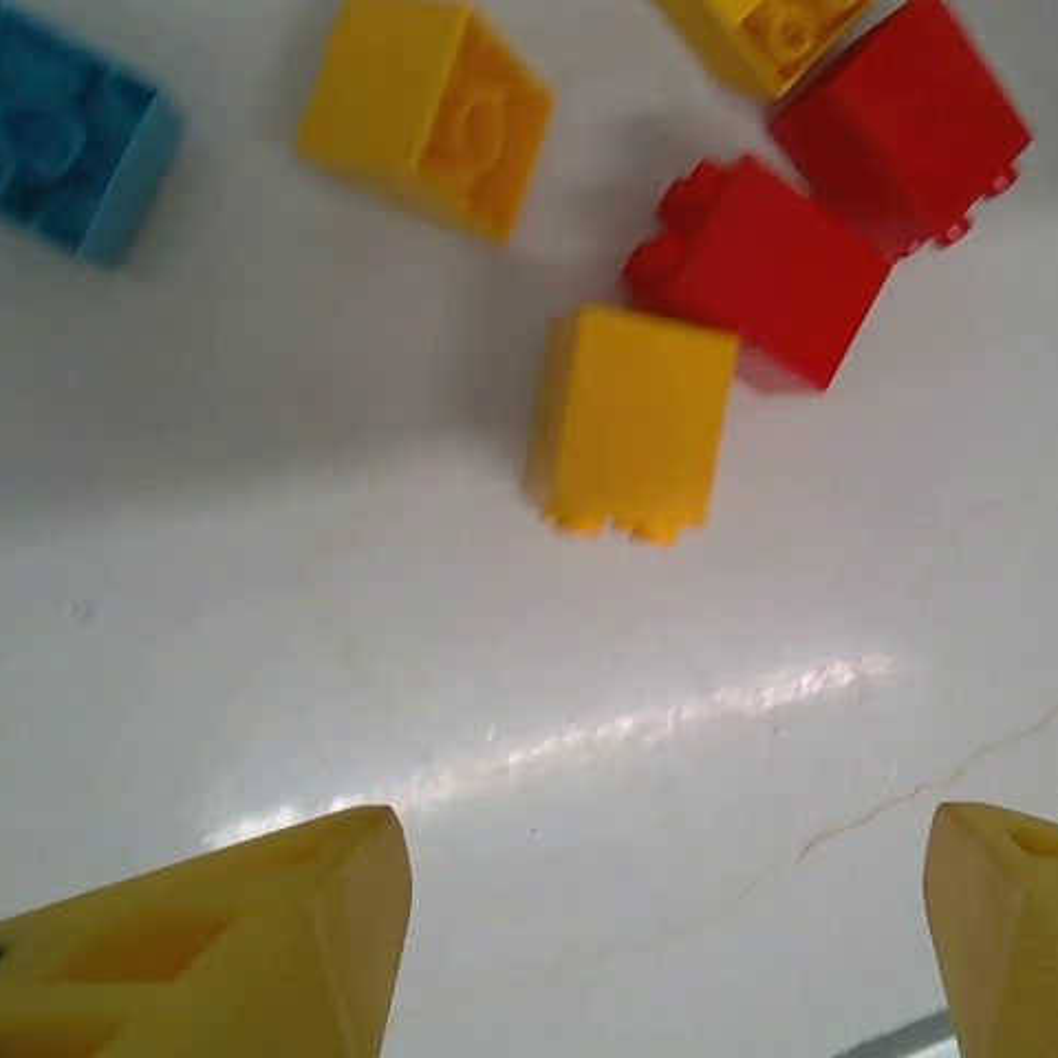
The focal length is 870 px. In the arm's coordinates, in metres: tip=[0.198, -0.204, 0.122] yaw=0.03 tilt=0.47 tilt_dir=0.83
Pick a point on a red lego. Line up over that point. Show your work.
Red lego: at (754, 263)
Where the gripper would land: (504, 634)
Offset right in the picture ~ 0.046 m
Offset up in the picture ~ 0.077 m
Picture right, in the arm's axes = (cos(yaw), sin(yaw)) = (cos(0.03), sin(0.03)) = (1.000, 0.030)
Picture up, in the arm's axes = (-sin(yaw), cos(yaw)) = (-0.030, 1.000)
Move = offset right * picture right + offset up * picture up = 0.046 * (1.000, 0.030) + 0.077 * (-0.030, 1.000) = (0.044, 0.078) m
Goal = tip + move = (0.198, -0.204) + (0.044, 0.078) = (0.242, -0.126) m
Distance to move = sqrt(0.044**2 + 0.078**2) = 0.090 m
Lined up to begin with (within 0.02 m)? 0.090 >= 0.02, so no
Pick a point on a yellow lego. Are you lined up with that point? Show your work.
Yellow lego: at (426, 111)
Where the gripper would land: (504, 634)
Offset right in the picture ~ -0.015 m
Offset up in the picture ~ 0.100 m
Picture right, in the arm's axes = (cos(yaw), sin(yaw)) = (cos(0.03), sin(0.03)) = (1.000, 0.030)
Picture up, in the arm's axes = (-sin(yaw), cos(yaw)) = (-0.030, 1.000)
Move = offset right * picture right + offset up * picture up = -0.015 * (1.000, 0.030) + 0.100 * (-0.030, 1.000) = (-0.018, 0.100) m
Goal = tip + move = (0.198, -0.204) + (-0.018, 0.100) = (0.180, -0.104) m
Distance to move = sqrt((-0.018)**2 + 0.100**2) = 0.102 m
Lined up (within 0.02 m)? 0.102 >= 0.02, so no
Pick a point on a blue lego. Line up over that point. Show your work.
Blue lego: at (60, 142)
Where the gripper would land: (504, 634)
Offset right in the picture ~ -0.073 m
Offset up in the picture ~ 0.095 m
Picture right, in the arm's axes = (cos(yaw), sin(yaw)) = (cos(0.03), sin(0.03)) = (1.000, 0.030)
Picture up, in the arm's axes = (-sin(yaw), cos(yaw)) = (-0.030, 1.000)
Move = offset right * picture right + offset up * picture up = -0.073 * (1.000, 0.030) + 0.095 * (-0.030, 1.000) = (-0.076, 0.093) m
Goal = tip + move = (0.198, -0.204) + (-0.076, 0.093) = (0.122, -0.111) m
Distance to move = sqrt((-0.076)**2 + 0.093**2) = 0.120 m
Lined up to begin with (within 0.02 m)? 0.120 >= 0.02, so no
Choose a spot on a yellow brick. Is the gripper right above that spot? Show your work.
Yellow brick: at (754, 45)
Where the gripper would land: (504, 634)
Offset right in the picture ~ 0.053 m
Offset up in the picture ~ 0.123 m
Picture right, in the arm's axes = (cos(yaw), sin(yaw)) = (cos(0.03), sin(0.03)) = (1.000, 0.030)
Picture up, in the arm's axes = (-sin(yaw), cos(yaw)) = (-0.030, 1.000)
Move = offset right * picture right + offset up * picture up = 0.053 * (1.000, 0.030) + 0.123 * (-0.030, 1.000) = (0.049, 0.125) m
Goal = tip + move = (0.198, -0.204) + (0.049, 0.125) = (0.247, -0.079) m
Distance to move = sqrt(0.049**2 + 0.125**2) = 0.134 m
Lined up (within 0.02 m)? 0.134 >= 0.02, so no
